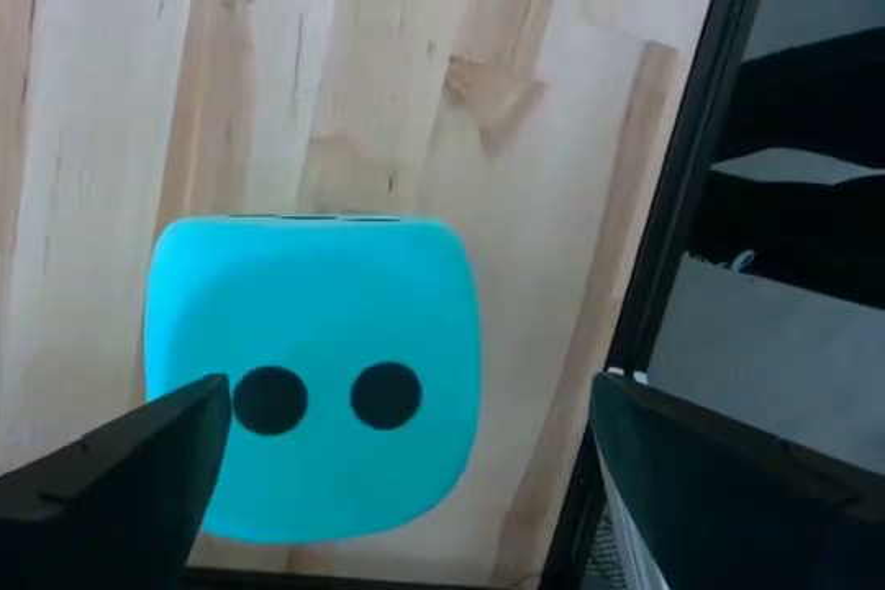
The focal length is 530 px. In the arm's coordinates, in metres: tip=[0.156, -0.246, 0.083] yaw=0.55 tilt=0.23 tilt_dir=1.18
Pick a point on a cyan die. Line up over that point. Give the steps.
Cyan die: at (318, 305)
Spot straight below the gripper: (399, 370)
Offset right in the image ≈ -0.018 m
Offset up in the image ≈ 0.015 m
Image right, in the arm's axes = (cos(yaw), sin(yaw)) = (cos(0.55), sin(0.55)) = (0.853, 0.523)
Image up, in the arm's axes = (-sin(yaw), cos(yaw)) = (-0.523, 0.853)
Move = offset right × image right + offset up × image up = -0.018 × (0.853, 0.523) + 0.015 × (-0.523, 0.853) = (-0.023, 0.003) m
New position = tip + move = (0.156, -0.246) + (-0.023, 0.003) = (0.133, -0.243) m
Distance to move = √((-0.023)² + 0.003²) = 0.023 m
Lined up already (within 0.02 m)? 0.023 ≥ 0.02, so no
